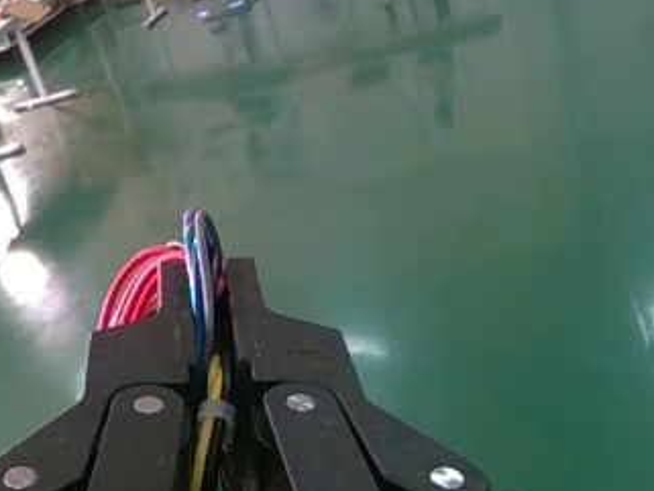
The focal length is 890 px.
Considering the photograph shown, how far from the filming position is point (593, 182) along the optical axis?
9.502 feet

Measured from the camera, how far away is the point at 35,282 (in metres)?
3.292

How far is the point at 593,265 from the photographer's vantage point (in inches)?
98.85

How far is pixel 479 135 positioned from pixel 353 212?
586 mm

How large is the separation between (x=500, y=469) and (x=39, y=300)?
1.869 meters

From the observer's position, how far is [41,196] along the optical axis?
403.0cm

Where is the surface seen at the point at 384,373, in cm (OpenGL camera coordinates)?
(13.8, -33.4, -234.6)

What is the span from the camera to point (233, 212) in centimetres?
340.8

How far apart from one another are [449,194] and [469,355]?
0.873m

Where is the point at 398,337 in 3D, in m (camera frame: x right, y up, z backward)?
(0.181, -0.249, -2.454)

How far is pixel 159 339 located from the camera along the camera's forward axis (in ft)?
0.448

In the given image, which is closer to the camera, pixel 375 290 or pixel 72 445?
pixel 72 445

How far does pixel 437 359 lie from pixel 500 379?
18.1cm

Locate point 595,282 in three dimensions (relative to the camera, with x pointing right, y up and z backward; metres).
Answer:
(0.675, -0.099, -2.448)

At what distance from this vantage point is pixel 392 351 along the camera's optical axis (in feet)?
7.919

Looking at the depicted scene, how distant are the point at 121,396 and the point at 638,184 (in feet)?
9.401

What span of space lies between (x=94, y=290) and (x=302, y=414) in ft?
10.321

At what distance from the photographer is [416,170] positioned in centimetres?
328.0

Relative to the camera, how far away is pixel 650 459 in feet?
6.209
